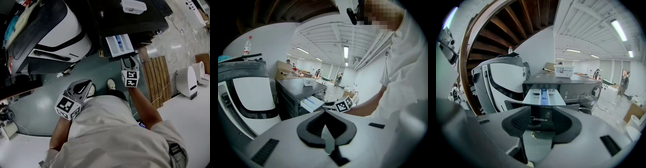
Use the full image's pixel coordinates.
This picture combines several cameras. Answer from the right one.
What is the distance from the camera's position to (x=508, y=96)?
0.42 meters

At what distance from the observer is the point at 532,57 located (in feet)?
4.92

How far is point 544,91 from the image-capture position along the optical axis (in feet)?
0.83

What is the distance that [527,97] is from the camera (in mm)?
176

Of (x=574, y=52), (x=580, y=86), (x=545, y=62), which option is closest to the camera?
(x=580, y=86)

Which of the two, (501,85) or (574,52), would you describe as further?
(574,52)

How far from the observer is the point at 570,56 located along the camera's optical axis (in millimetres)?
4447

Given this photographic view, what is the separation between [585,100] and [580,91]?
97 mm

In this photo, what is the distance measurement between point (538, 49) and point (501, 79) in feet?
4.98

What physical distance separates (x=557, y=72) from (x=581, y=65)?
6349 millimetres

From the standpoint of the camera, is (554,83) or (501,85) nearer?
(554,83)

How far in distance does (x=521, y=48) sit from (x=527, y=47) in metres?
0.21

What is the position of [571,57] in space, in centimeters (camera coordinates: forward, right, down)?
(446.7, 319.9, -280.3)

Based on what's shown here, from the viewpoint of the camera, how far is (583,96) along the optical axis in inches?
9.81

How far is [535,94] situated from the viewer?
0.860ft

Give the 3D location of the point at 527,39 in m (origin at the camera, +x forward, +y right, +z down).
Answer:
(1.272, -0.469, -1.437)

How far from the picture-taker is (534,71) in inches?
64.50
